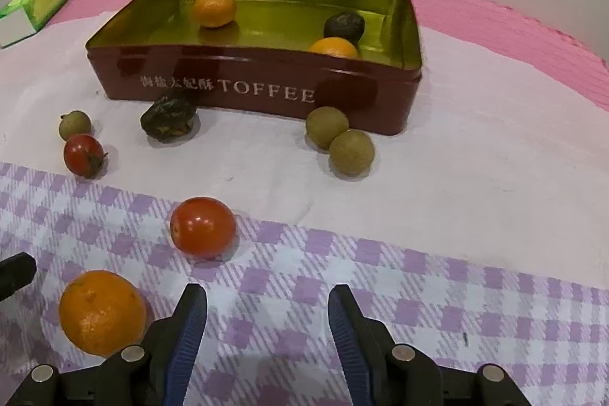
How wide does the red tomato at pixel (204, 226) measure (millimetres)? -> Approximately 31 mm
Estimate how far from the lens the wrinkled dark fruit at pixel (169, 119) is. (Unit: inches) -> Approximately 7.0 in
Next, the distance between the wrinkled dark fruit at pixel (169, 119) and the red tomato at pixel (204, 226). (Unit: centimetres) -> Approximately 7.9 cm
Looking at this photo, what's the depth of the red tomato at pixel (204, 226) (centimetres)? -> Approximately 13.8 cm
